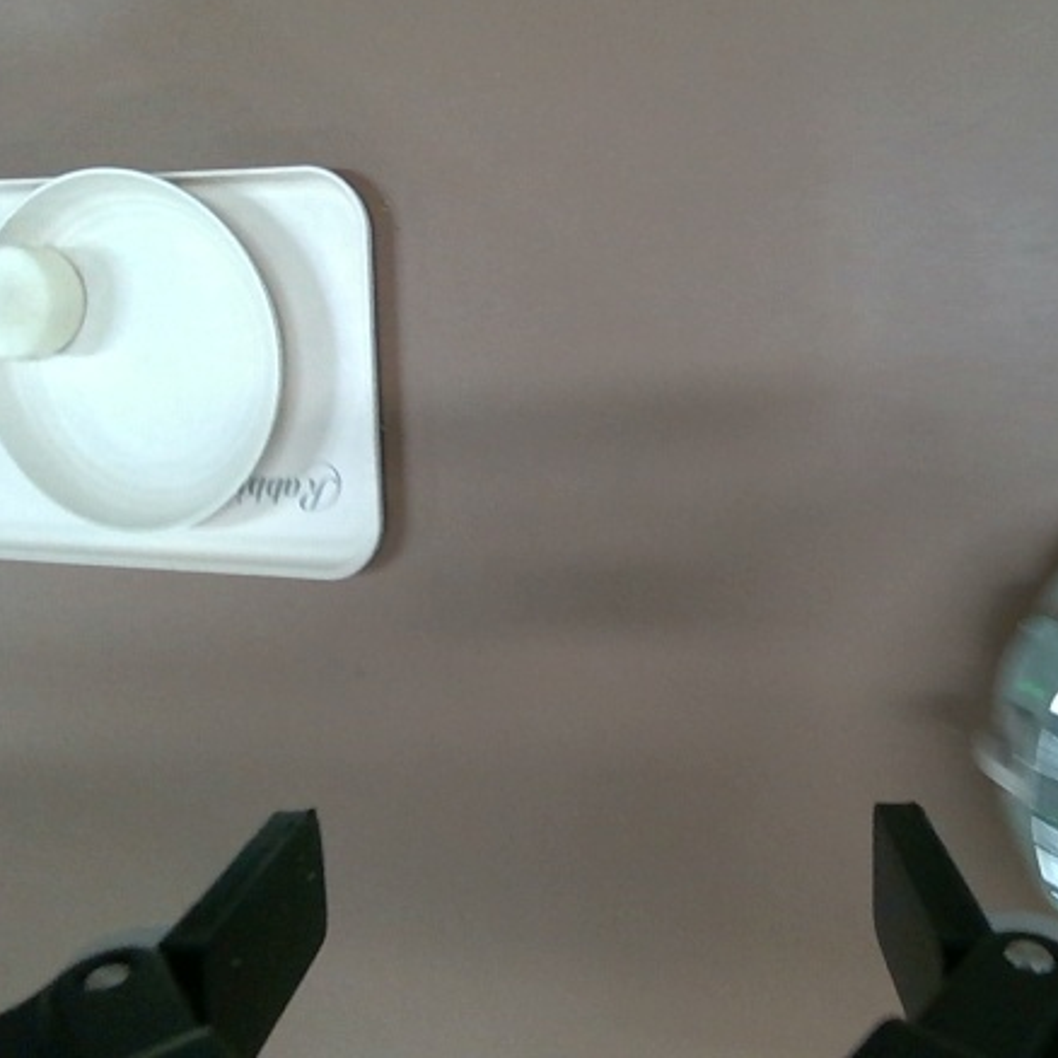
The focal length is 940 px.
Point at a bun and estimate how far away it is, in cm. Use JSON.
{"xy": [35, 300], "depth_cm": 50.2}
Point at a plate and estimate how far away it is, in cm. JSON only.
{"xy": [158, 370], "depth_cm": 52.8}
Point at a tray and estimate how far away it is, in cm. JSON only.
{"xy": [339, 421], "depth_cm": 50.7}
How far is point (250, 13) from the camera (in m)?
0.49
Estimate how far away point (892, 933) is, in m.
0.14
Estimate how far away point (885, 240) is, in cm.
43.5
